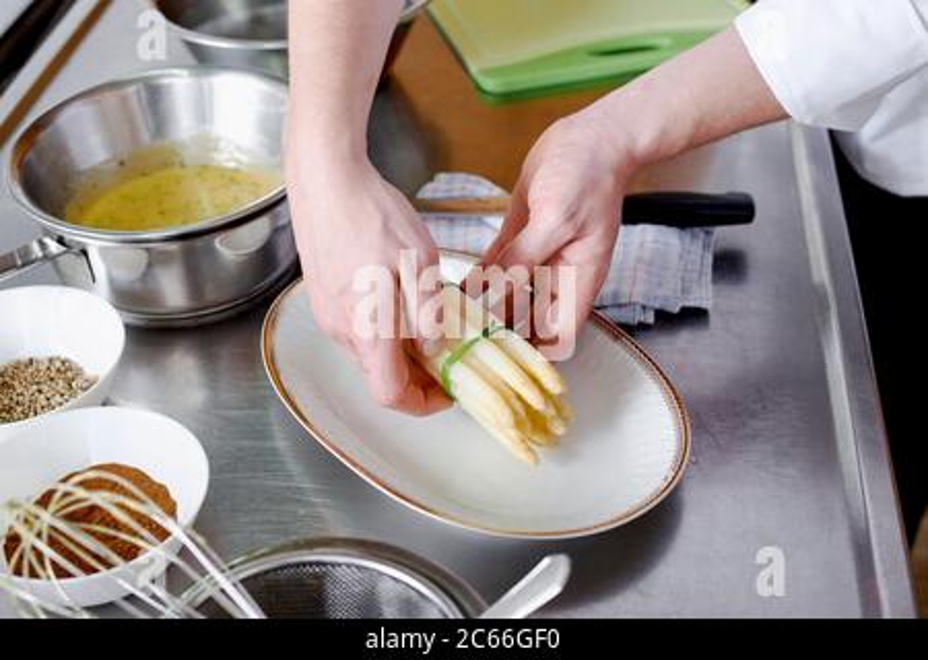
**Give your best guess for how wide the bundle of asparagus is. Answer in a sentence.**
The bundle of asparagus is roughly 62 mm across.

